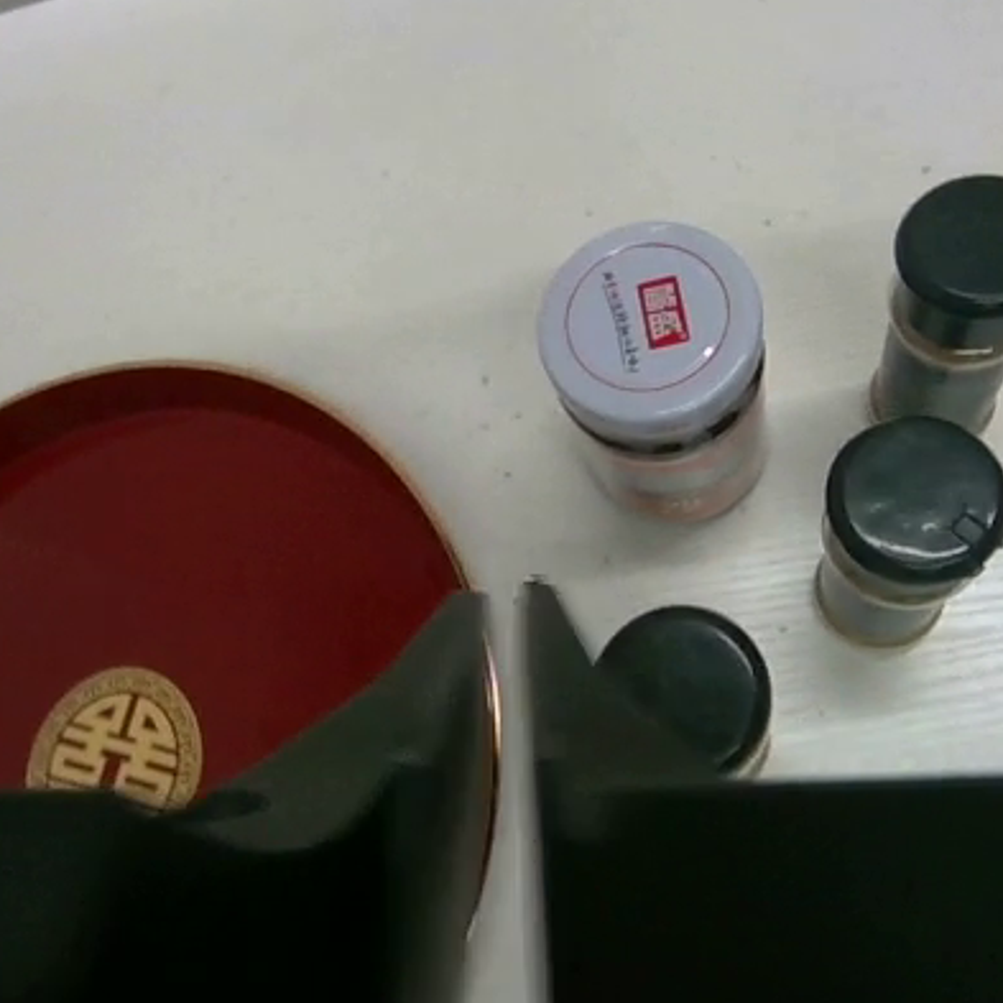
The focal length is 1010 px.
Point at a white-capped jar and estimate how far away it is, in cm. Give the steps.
Position in the image: (649, 317)
Opposite edges: (547, 373), (762, 369)
Apparent span = √((762 − 547)² + (373 − 369)²) = 215 px
True span ≈ 5.8 cm
Distance from the camera = focal length × true span / apparent span = 1010 × 5.8 / 215 = 27.2 cm
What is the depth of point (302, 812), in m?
0.071
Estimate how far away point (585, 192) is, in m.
0.404
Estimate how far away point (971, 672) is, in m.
0.313
